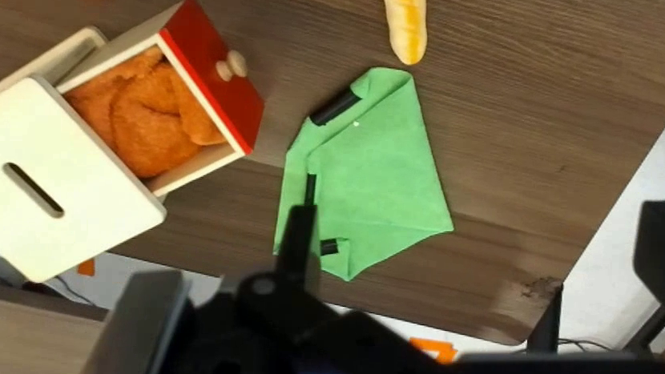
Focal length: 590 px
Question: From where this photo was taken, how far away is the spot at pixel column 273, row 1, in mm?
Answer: It's about 496 mm away.

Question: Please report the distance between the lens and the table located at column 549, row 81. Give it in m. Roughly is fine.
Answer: I'd say 0.50 m.

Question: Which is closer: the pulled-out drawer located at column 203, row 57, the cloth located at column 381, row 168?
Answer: That's the pulled-out drawer.

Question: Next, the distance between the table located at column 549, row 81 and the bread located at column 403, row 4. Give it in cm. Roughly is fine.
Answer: approx 15 cm

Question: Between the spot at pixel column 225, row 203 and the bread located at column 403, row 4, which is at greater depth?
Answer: The spot at pixel column 225, row 203 is further.

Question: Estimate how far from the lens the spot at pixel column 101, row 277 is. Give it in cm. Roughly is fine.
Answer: Approximately 184 cm.

